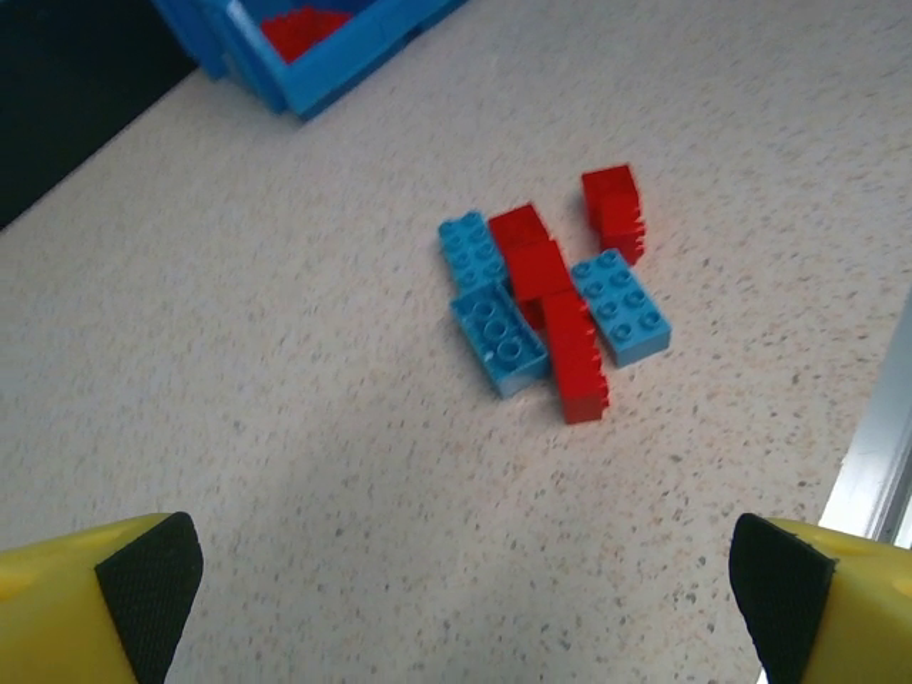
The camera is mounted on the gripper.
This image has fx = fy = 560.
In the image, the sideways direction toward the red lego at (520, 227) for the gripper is right.
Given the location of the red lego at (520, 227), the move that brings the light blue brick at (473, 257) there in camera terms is 3 cm right, 2 cm up and 0 cm back.
